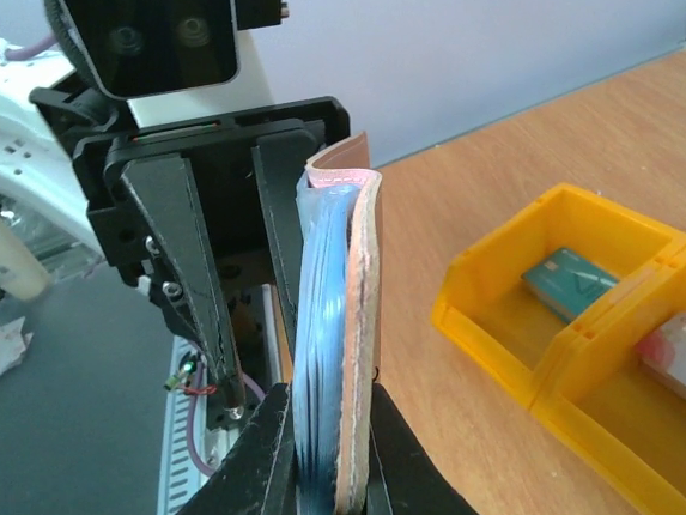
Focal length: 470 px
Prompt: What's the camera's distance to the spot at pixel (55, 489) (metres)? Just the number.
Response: 0.476

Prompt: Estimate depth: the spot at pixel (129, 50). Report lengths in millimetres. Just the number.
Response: 124

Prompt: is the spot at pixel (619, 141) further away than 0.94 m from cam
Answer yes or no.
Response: no

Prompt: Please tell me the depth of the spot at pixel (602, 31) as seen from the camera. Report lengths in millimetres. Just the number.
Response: 696

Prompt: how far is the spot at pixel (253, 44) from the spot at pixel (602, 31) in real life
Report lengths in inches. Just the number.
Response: 28.6

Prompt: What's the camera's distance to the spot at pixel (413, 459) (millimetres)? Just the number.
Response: 64

